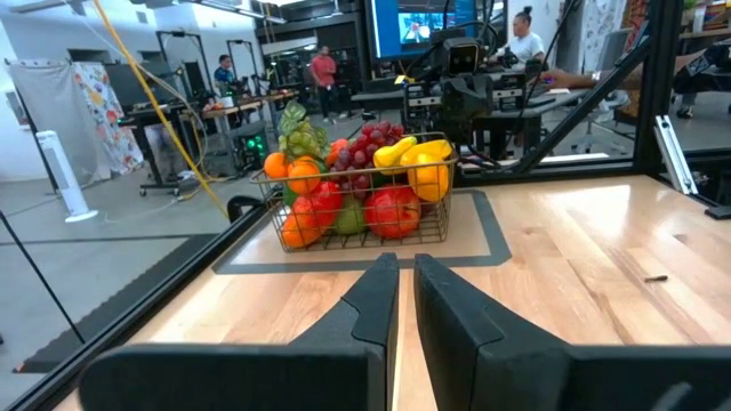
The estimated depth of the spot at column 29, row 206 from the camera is 14.6 ft.
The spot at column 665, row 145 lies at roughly 2.0 ft from the camera.
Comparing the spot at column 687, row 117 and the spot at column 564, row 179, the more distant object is the spot at column 687, row 117.
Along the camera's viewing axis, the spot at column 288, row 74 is 18.0 ft out.
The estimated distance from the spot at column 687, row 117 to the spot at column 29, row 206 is 26.2 ft.
